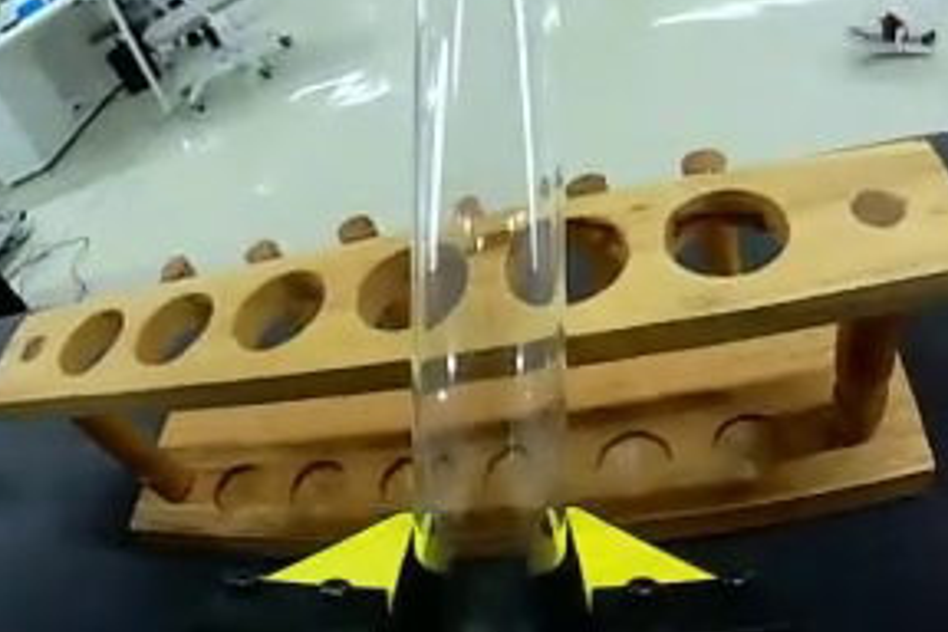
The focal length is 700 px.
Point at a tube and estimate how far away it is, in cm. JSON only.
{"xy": [492, 232], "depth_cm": 10.2}
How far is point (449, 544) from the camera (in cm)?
10.0
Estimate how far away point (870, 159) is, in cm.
11.9
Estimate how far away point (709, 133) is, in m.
1.71
